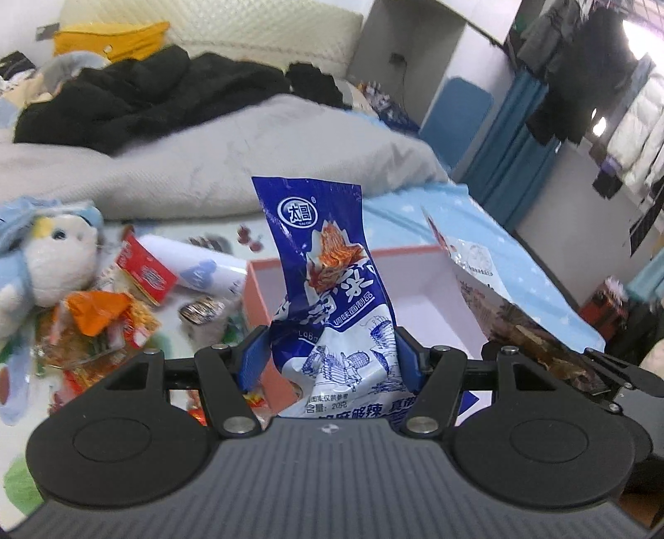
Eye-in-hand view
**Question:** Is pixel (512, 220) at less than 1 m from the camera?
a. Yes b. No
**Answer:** b.

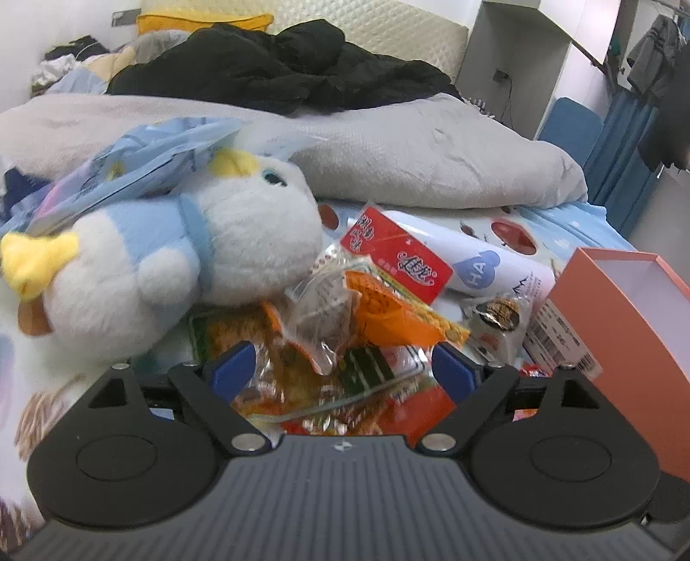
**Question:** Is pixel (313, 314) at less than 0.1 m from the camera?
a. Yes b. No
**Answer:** b.

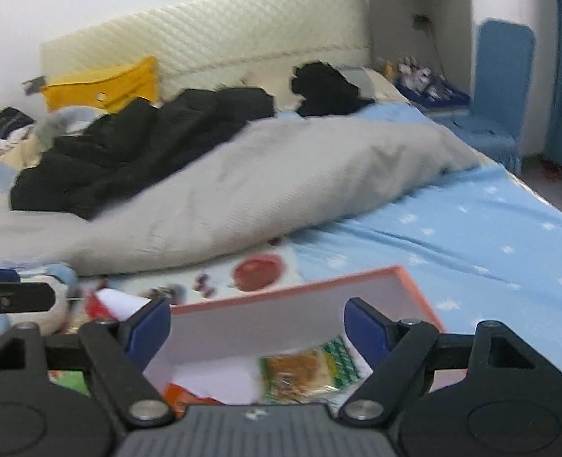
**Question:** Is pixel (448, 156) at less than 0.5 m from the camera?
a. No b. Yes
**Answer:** a.

